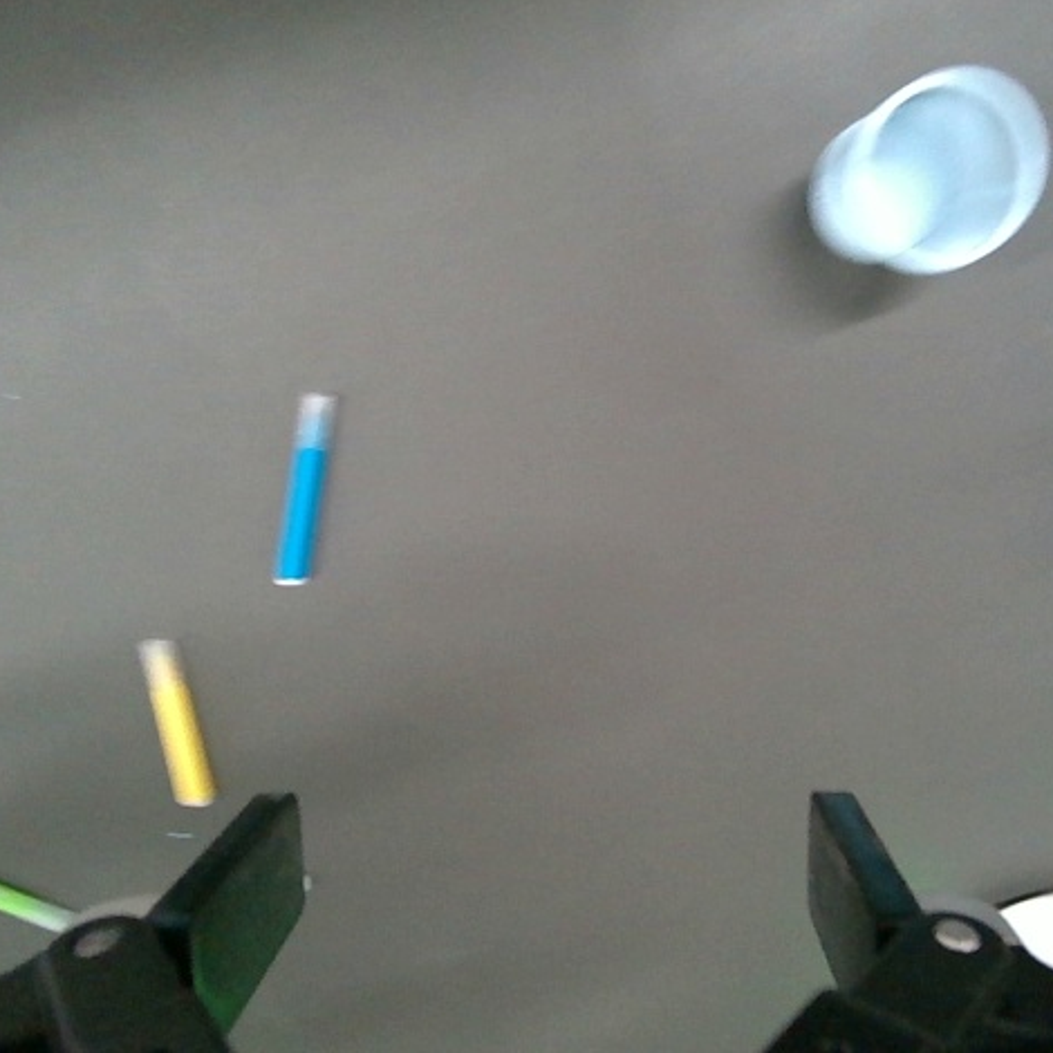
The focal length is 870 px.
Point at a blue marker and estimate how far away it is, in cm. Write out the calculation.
Pixel: (303, 489)
Opposite edges: (290, 586), (321, 396)
Apparent size = √((321 - 290)² + (586 - 396)²) = 193 px
True size ≈ 13.4 cm
Depth = focal length · true size / apparent size = 870 · 13.4 / 193 = 60.4 cm
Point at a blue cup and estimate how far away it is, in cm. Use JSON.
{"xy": [930, 171], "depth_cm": 49.7}
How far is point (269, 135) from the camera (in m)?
0.51
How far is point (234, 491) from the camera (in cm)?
57.6
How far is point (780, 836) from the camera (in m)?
0.66
